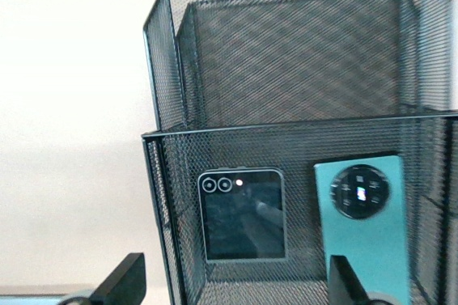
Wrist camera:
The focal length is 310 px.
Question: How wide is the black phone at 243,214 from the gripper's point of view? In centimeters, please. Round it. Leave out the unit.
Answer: 7

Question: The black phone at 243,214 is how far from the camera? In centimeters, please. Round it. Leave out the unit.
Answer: 27

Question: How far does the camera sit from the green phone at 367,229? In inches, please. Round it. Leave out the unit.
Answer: 10

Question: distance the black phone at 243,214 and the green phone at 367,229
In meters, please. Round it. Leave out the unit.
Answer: 0.10

